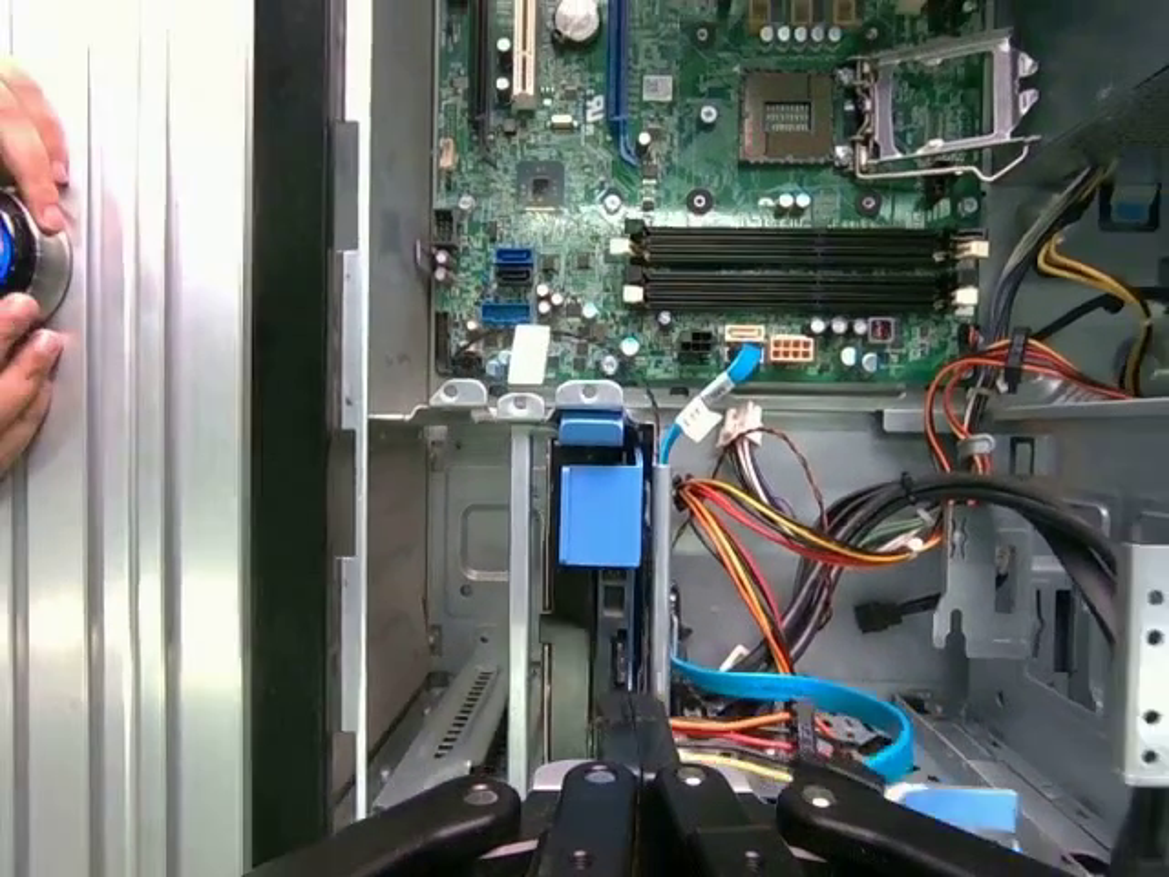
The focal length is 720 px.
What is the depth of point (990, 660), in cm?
30.5
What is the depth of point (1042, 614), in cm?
32.7
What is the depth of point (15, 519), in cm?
35.8
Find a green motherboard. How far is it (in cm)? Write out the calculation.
Pixel: (720, 137)
Edge pixels: (435, 192), (979, 192)
Span in pixels = 979 - 435 = 544 px
Actual span ~ 24.2 cm
Depth = focal length * actual span / span in pixels = 720 * 24.2 / 544 = 32.0 cm
